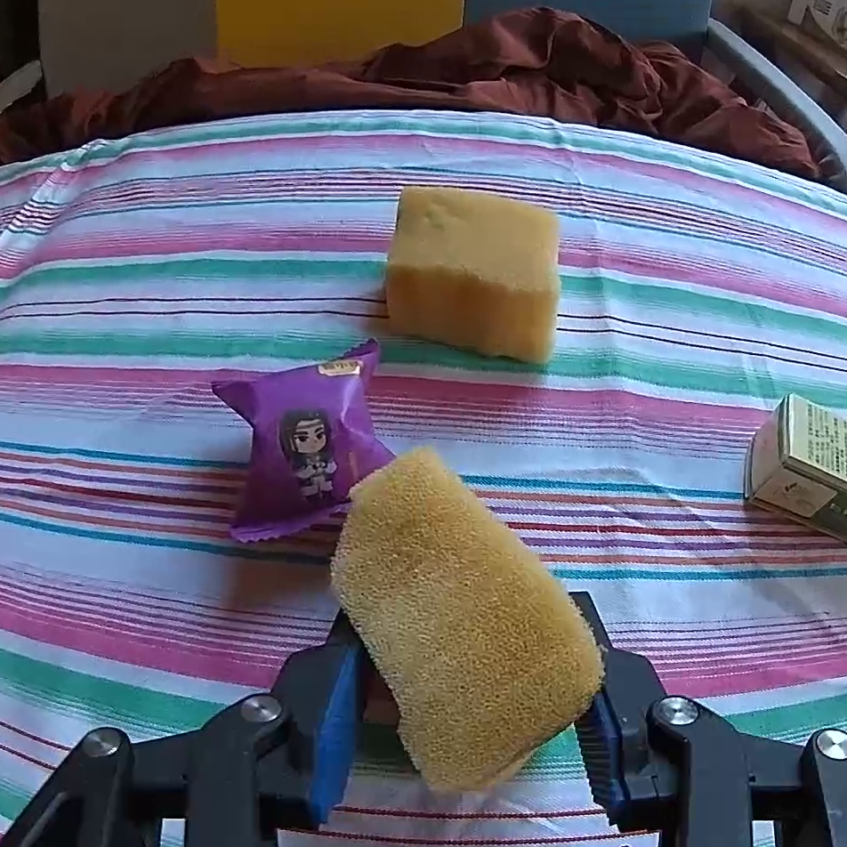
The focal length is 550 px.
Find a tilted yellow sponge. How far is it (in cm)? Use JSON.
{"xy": [468, 620], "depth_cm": 9.2}
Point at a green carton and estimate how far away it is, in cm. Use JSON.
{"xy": [837, 474], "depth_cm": 14.9}
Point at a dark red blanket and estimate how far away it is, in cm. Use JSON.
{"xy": [512, 61], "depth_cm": 36.6}
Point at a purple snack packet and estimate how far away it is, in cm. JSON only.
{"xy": [307, 452], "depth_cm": 14.1}
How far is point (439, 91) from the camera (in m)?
0.34
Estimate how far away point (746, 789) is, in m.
0.06
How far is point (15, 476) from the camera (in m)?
0.15
